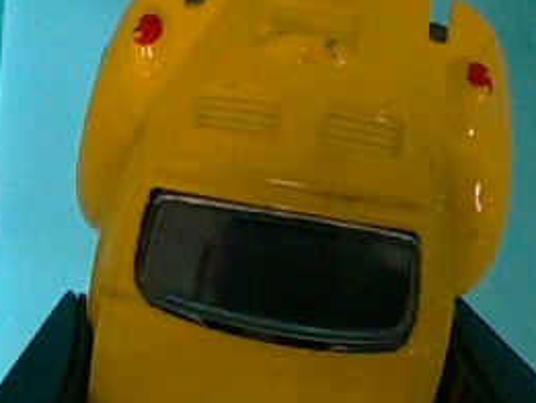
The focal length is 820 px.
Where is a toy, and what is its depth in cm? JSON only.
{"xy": [296, 149], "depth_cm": 7.8}
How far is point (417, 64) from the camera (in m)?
0.082
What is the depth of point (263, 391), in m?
0.075
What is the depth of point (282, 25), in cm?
8.2
